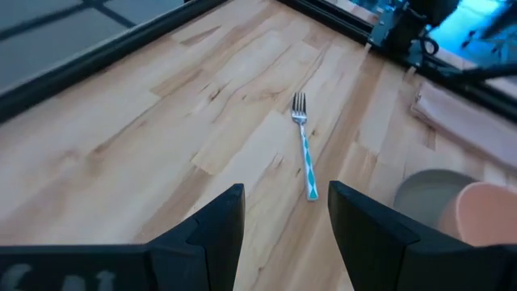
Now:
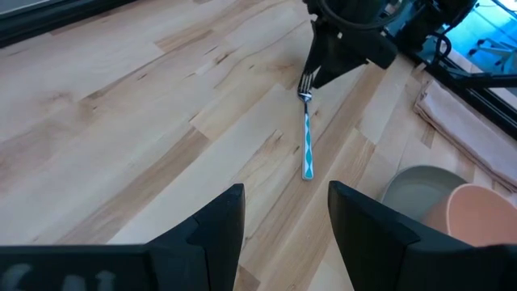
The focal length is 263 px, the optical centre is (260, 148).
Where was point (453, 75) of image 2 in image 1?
[445, 74]
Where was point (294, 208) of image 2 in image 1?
[303, 231]
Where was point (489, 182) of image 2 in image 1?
[502, 176]
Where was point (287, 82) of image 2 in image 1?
[281, 107]
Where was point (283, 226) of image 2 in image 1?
[295, 251]
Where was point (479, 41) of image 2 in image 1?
[470, 32]
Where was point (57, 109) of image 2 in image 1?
[66, 167]
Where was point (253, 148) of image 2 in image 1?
[255, 177]
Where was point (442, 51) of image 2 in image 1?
[429, 52]
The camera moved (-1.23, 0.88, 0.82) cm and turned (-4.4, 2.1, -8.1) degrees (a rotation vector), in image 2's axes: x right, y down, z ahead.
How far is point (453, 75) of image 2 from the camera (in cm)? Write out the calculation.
Match in image 1: (445, 74)
Lens distortion: small
Corrected for the turn = (445, 74) rotated by (4.4, -2.1, 8.1) degrees = (444, 80)
Parallax in x = 444 − 453 = -9 px, too small to triangulate
Depth ≈ 54.7 cm
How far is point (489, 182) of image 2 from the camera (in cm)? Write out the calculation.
Match in image 1: (502, 176)
Lens distortion: small
Corrected for the turn = (502, 176) rotated by (4.4, -2.1, 8.1) degrees = (478, 187)
Parallax in x = 478 − 489 = -11 px
Pixels from centre = 478 − 260 = 218 px
Depth = (focal length × move right − pixels from centre × move ahead) / parallax = (263 × (-1.23) − 218 × 0.82) / (-11) = (-323.49 − 178.76) / (-11) = -502.25 / (-11) = 45.7 cm
